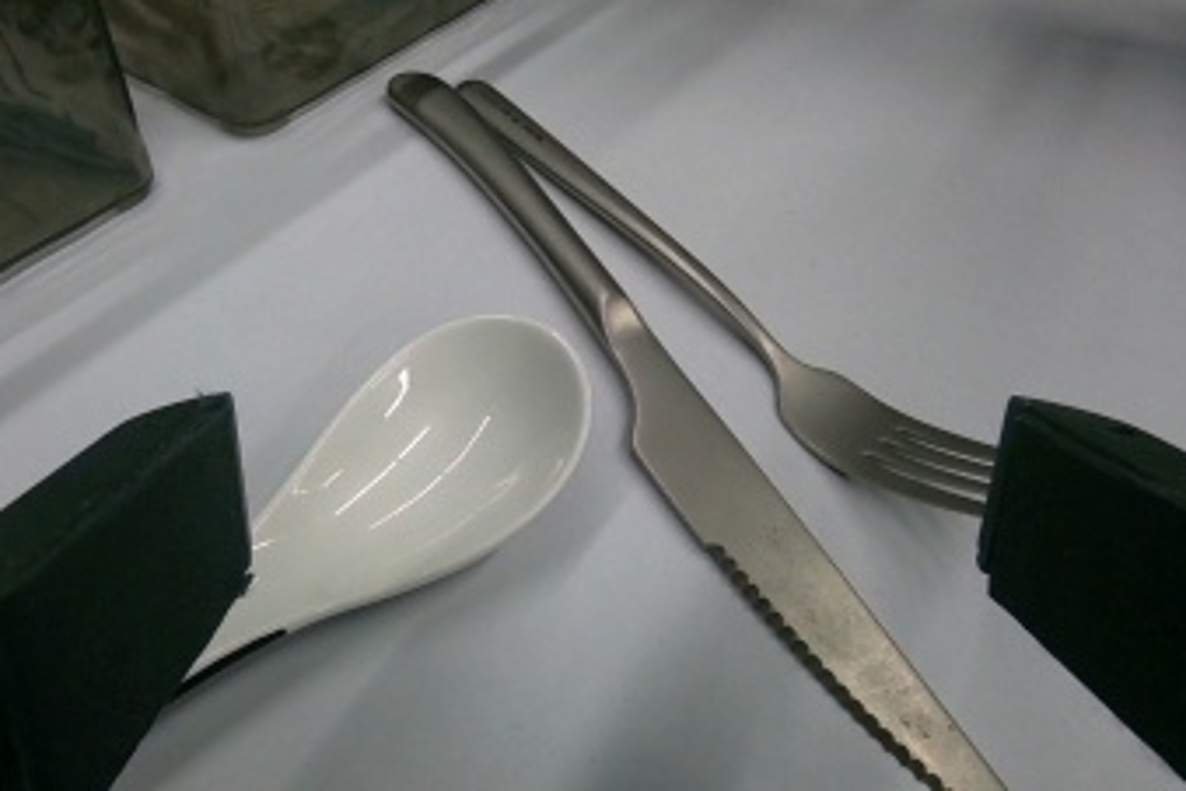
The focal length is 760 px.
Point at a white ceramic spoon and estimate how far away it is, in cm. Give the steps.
Pixel: (418, 439)
Endpoints: (202, 668), (566, 345)
Apparent size = √((566 - 202)² + (668 - 345)²) = 487 px
Actual size ≈ 8.0 cm
Distance from the camera = focal length · actual size / apparent size = 760 · 8.0 / 487 = 12.5 cm
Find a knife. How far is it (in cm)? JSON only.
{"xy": [750, 491], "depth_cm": 14.9}
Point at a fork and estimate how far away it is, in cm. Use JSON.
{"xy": [834, 414], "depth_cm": 16.4}
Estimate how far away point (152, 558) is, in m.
0.067
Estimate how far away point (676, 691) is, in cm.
12.6
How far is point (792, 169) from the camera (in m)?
0.226
